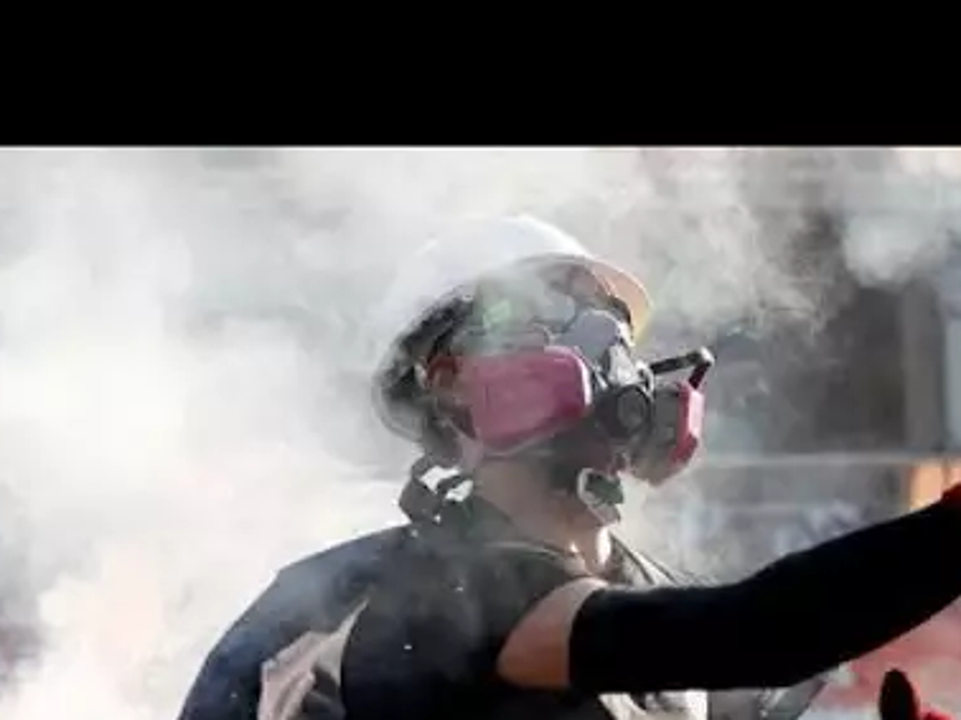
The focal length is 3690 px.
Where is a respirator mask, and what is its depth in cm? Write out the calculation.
Pixel: (558, 380)
Edges: (425, 316), (695, 449)
Span in the image = sqrt((695 - 425)^2 + (449 - 316)^2) = 301 px
Physical span ≈ 26.2 cm
Depth = focal length * physical span / span in the image = 3690 * 26.2 / 301 = 321.2 cm
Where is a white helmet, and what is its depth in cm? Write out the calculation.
Pixel: (446, 306)
Edges: (377, 370), (568, 235)
Span in the image = sqrt((568 - 377)^2 + (370 - 235)^2) = 234 px
Physical span ≈ 20.8 cm
Depth = focal length * physical span / span in the image = 3690 * 20.8 / 234 = 328.0 cm
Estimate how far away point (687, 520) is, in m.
3.73
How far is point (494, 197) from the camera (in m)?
3.79
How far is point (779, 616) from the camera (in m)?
2.96
